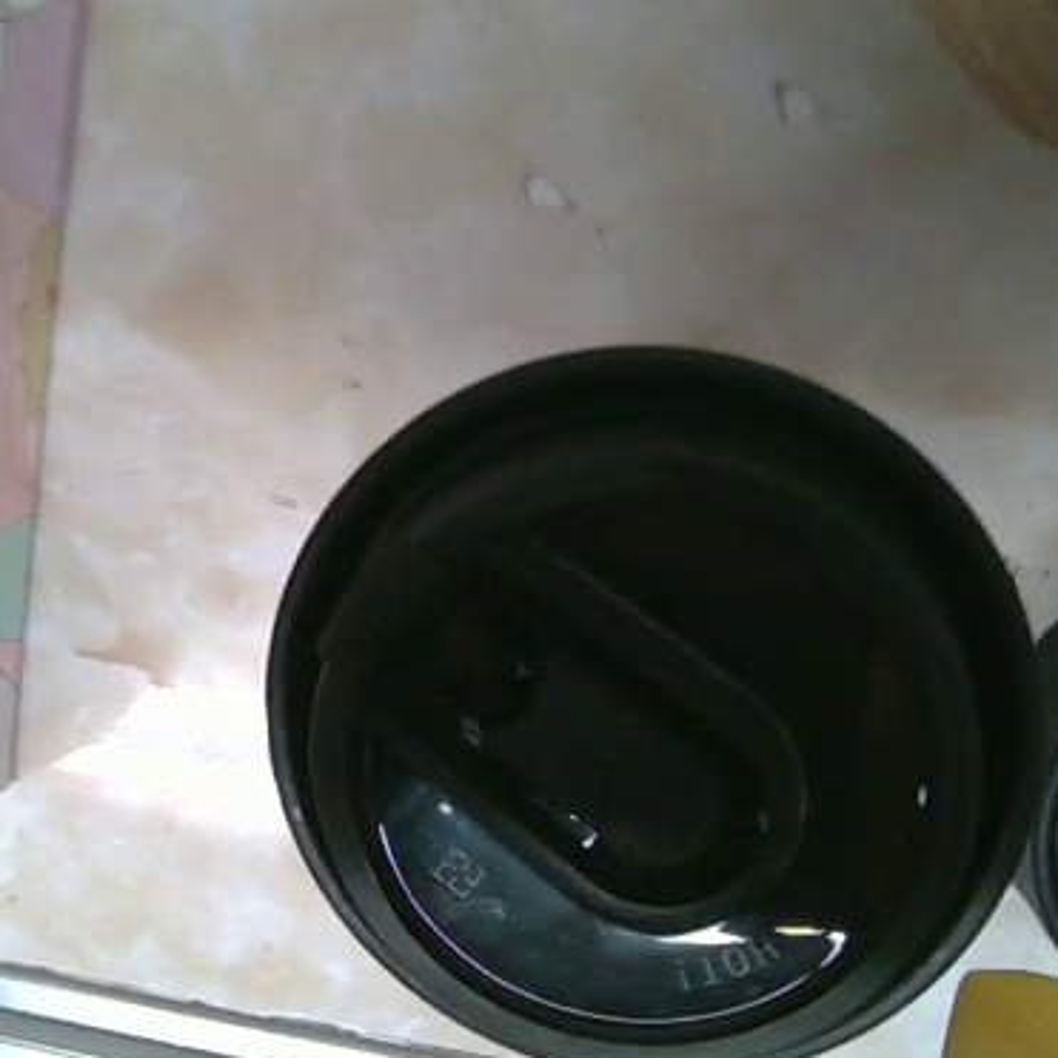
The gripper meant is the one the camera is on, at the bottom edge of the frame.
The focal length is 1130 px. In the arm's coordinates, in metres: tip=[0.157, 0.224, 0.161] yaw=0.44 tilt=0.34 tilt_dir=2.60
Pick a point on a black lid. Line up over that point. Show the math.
Black lid: pixel (657, 700)
Spot straight below the gripper: (517, 876)
Error right in the picture ≈ 0.014 m
Error up in the picture ≈ 0.021 m
Picture right, in the arm's axes = (cos(yaw), sin(yaw)) = (cos(0.44), sin(0.44)) = (0.905, 0.426)
Picture up, in the arm's axes = (-sin(yaw), cos(yaw)) = (-0.426, 0.905)
Move = error right · picture right + error up · picture up = 0.014 · (0.905, 0.426) + 0.021 · (-0.426, 0.905) = (0.004, 0.025) m
Target = tip + move = (0.157, 0.224) + (0.004, 0.025) = (0.161, 0.249) m
Length of the move = √(0.004² + 0.025²) = 0.025 m
Lined up to begin with (within 0.02 m)? 0.025 ≥ 0.02, so no
